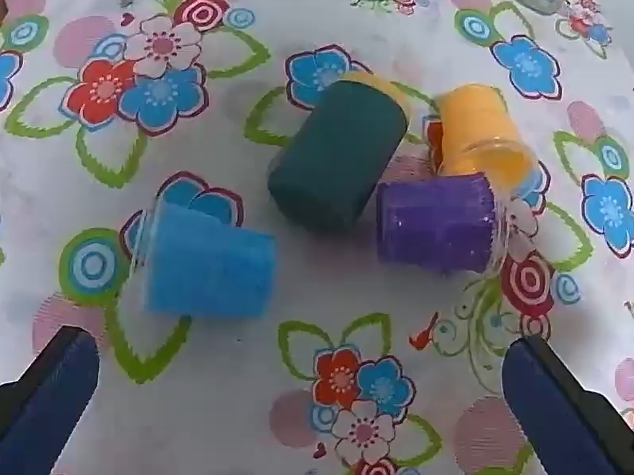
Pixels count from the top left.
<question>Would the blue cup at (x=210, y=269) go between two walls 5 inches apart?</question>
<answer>Yes.</answer>
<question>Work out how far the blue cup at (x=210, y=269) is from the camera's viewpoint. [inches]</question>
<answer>10.4 inches.</answer>
